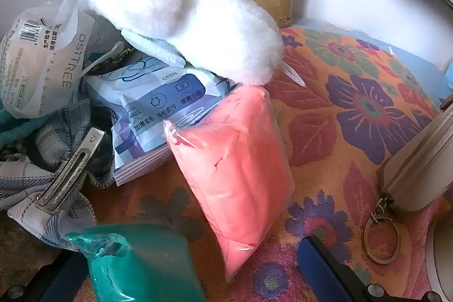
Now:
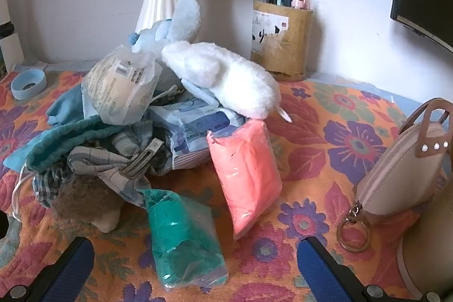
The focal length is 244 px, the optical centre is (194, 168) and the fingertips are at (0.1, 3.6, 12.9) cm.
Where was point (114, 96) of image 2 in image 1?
[22, 76]
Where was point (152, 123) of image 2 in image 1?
[90, 103]
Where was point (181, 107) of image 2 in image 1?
[126, 74]
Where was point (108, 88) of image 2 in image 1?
[12, 66]
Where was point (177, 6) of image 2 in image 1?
out of view
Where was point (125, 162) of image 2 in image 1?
[47, 179]
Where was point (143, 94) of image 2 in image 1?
[66, 64]
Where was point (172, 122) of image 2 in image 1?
[113, 101]
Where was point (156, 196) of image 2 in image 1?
[92, 244]
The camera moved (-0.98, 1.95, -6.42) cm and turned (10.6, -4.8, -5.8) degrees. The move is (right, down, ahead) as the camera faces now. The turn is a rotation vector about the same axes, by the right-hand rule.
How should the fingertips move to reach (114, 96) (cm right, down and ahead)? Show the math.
Match in image 1: (22, 76)
Lens distortion: too large to triangulate
Depth ~ 16.0 cm
Right of the camera ~ -5.6 cm
Down from the camera ~ -5.1 cm
From the fingertips = (right, down, depth) - fingertips = (-5.6, -5.1, 16.0) - (0.1, 3.6, 12.9) = (-5.7, -8.7, 3.1) cm
Would closing now pinch that exact spot? no
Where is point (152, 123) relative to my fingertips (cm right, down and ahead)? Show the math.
Match in image 1: (90, 103)
Lens distortion: too large to triangulate
Depth ~ 19.4 cm
Right of the camera = (x - centre x) * depth / focal length = (152 - 194) * 19.4 / 244 = -3.3 cm
Down from the camera = (y - centre y) * depth / focal length = (123 - 168) * 19.4 / 244 = -3.6 cm
From the fingertips = (right, down, depth) - fingertips = (-3.3, -3.6, 19.4) - (0.1, 3.6, 12.9) = (-3.4, -7.2, 6.5) cm
Would closing now pinch that exact spot? no
